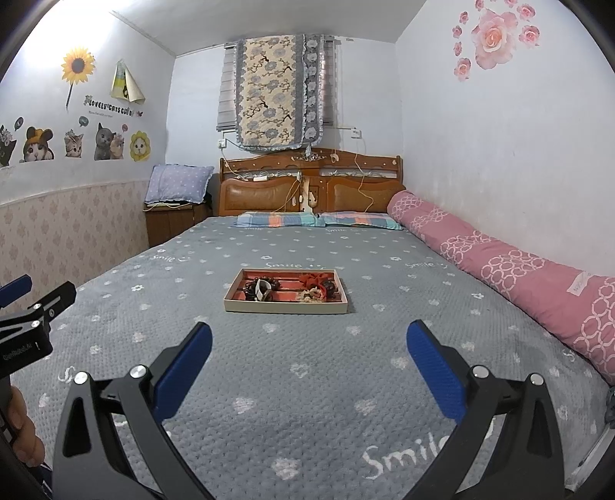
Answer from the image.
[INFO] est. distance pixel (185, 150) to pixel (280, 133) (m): 1.08
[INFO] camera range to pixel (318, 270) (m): 0.83
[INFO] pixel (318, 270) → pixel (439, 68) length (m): 1.74
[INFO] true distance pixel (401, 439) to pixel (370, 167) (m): 2.26
